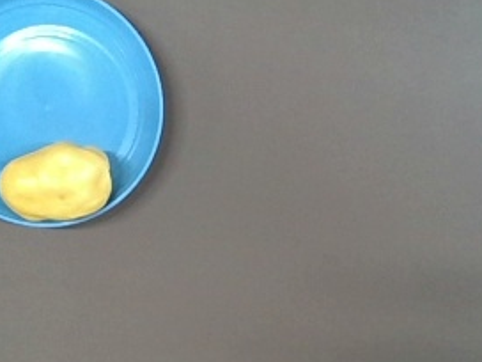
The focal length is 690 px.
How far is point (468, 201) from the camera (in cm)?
59.5
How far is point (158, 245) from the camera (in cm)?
60.1
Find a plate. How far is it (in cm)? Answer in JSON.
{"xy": [38, 68], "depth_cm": 57.7}
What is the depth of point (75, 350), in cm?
61.5
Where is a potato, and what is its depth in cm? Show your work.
Location: (54, 181)
Endpoints: (55, 144), (55, 219)
Size in pixels = 219 - 144 = 75 px
Actual size ≈ 6.0 cm
Distance = focal length * actual size / size in pixels = 690 * 6.0 / 75 = 55.2 cm
